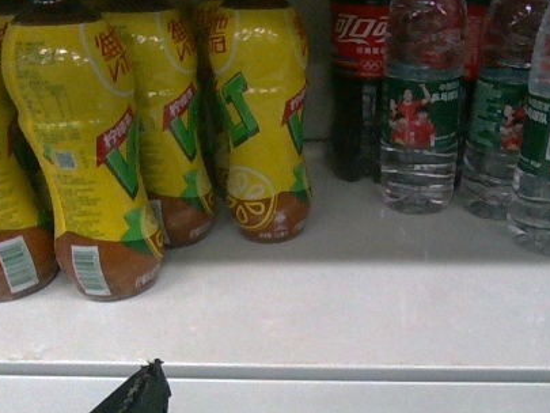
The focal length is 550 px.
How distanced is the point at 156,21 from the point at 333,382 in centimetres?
24.9

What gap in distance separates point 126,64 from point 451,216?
279mm

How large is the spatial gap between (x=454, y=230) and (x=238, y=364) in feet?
0.732

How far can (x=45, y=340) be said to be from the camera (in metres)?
0.336

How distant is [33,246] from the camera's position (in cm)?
36.9

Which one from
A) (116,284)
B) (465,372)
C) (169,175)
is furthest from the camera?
(169,175)

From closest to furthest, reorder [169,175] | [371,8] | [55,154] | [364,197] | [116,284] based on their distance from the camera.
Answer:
[55,154] < [116,284] < [169,175] < [371,8] < [364,197]

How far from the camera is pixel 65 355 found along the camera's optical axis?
32.3cm

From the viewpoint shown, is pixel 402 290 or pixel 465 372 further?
pixel 402 290

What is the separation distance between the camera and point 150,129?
1.272 ft

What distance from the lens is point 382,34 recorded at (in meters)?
0.460

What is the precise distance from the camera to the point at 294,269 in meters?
0.393

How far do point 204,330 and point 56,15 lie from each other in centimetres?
18.9

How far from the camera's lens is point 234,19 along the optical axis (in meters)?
0.363

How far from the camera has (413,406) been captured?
28.8 cm

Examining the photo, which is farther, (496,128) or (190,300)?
(496,128)

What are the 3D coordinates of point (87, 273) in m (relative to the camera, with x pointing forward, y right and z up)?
(0.352, -0.116, -0.043)

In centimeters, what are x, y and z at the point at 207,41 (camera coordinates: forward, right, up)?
(38.6, -4.4, 11.0)

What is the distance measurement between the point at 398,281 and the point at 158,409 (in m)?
0.296

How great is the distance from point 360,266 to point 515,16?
21.2 cm

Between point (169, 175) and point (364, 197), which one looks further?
point (364, 197)

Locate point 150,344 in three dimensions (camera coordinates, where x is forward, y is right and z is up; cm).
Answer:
(32.7, -7.4, -8.2)

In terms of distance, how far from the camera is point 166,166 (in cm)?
40.1
